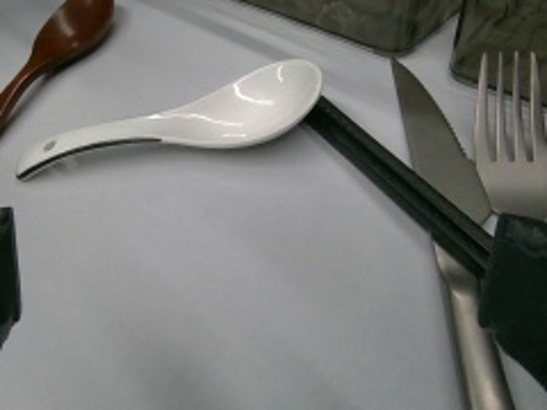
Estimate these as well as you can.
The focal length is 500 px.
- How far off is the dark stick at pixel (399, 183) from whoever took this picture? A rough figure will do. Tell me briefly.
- The camera is 181 mm from the dark stick at pixel (399, 183).
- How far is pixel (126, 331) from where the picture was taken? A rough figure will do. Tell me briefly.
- I'd estimate 154 mm.
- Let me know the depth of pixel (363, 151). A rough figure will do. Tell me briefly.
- Roughly 193 mm.
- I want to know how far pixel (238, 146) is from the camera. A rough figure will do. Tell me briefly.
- Looks like 190 mm.
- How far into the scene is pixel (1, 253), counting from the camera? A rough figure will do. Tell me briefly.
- 73 mm, roughly.
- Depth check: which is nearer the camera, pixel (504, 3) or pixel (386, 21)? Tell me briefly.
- Going with pixel (504, 3).
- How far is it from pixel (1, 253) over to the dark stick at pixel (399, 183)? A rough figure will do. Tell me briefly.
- About 139 mm.
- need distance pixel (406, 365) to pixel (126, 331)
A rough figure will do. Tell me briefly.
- I get 83 mm.
